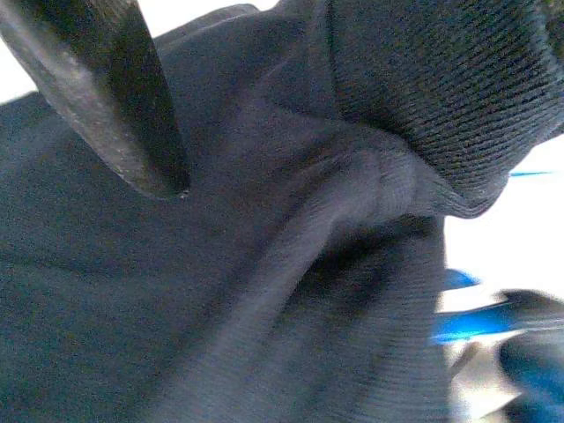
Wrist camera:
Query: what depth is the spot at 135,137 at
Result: Approx. 68 millimeters.
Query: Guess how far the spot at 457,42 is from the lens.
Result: Approx. 70 millimeters.
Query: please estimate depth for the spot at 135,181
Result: Approx. 80 millimeters.
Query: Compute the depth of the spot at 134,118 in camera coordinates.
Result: Approx. 66 millimeters.
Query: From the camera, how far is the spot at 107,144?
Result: Approx. 67 millimeters.
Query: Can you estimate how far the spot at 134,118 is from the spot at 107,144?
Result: Approx. 7 millimeters.
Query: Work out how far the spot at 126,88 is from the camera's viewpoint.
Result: Approx. 62 millimeters.
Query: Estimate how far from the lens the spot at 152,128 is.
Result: Approx. 72 millimeters.
